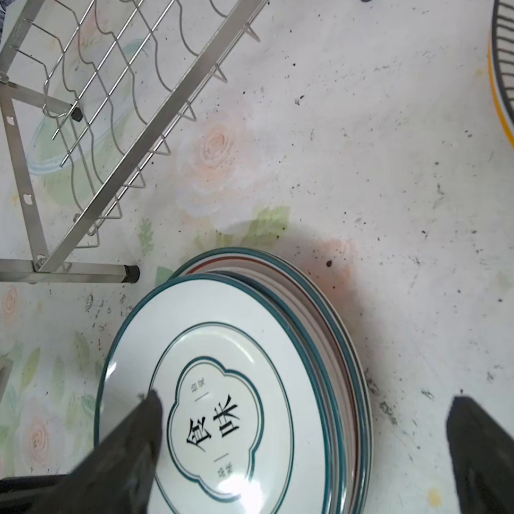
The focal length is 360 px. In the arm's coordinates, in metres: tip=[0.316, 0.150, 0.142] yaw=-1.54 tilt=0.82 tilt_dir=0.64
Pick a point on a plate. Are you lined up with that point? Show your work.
Plate: at (204, 344)
Spot straight below the gripper: (421, 344)
Error right in the picture ≈ -0.141 m
Error up in the picture ≈ -0.007 m
Picture right, in the arm's axes = (cos(yaw), sin(yaw)) = (cos(-1.54), sin(-1.54)) = (0.031, -1.000)
Picture up, in the arm's axes = (-sin(yaw), cos(yaw)) = (1.000, 0.031)
Move = error right × picture right + error up × picture up = -0.141 × (0.031, -1.000) + (-0.007) × (1.000, 0.031) = (-0.011, 0.141) m
Goal = tip + move = (0.316, 0.150) + (-0.011, 0.141) = (0.305, 0.291) m
Distance to move = √((-0.011)² + 0.141²) = 0.141 m
Lined up (within 0.02 m)? 0.141 ≥ 0.02, so no
